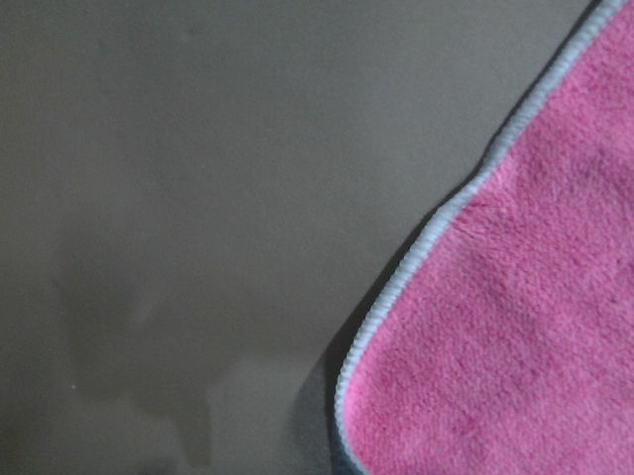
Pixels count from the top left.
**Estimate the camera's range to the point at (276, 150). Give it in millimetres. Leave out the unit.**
160

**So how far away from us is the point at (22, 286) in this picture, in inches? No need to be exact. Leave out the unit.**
6

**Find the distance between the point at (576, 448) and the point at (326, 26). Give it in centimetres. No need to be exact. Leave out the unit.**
17

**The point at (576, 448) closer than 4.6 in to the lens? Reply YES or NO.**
NO.

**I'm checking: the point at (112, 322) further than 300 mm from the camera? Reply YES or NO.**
NO.

